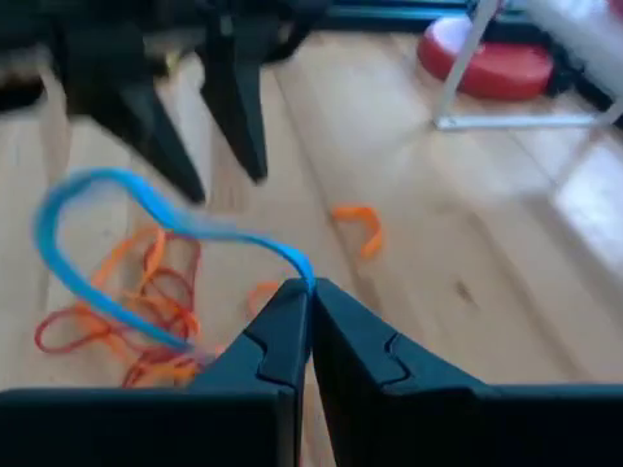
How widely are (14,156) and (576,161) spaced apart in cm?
47.7

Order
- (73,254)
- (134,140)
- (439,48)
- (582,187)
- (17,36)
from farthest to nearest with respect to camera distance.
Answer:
(439,48)
(582,187)
(73,254)
(134,140)
(17,36)

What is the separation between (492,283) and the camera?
0.297m

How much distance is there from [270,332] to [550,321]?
268 millimetres

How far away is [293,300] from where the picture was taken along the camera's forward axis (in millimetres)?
91

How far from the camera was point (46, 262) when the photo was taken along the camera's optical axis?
0.795 feet

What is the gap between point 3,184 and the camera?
0.274 m

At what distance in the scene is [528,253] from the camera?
322 mm

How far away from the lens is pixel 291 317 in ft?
0.269

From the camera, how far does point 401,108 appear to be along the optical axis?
0.418m

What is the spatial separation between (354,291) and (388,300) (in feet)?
0.072

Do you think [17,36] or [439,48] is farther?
[439,48]

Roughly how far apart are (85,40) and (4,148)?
0.201 metres

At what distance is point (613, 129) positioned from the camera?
45.9cm

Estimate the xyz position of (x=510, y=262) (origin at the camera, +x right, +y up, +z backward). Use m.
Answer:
(0.141, -0.021, -0.313)

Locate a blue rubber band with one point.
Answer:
(129,253)

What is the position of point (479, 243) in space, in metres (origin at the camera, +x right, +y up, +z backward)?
(0.122, -0.007, -0.320)

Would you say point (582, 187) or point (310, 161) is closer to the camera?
point (310, 161)
